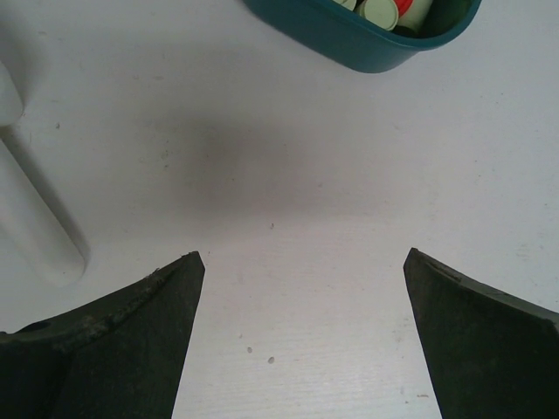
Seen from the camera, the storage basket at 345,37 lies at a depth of 209 millimeters.
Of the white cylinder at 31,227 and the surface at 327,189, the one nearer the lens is the white cylinder at 31,227.
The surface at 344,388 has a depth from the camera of 242 millimeters.
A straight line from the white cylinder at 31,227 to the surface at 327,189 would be 184 millimeters long.
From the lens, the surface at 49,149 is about 209 millimeters away.
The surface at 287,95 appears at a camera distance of 242 millimeters.
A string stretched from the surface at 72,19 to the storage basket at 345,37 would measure 173 millimeters.
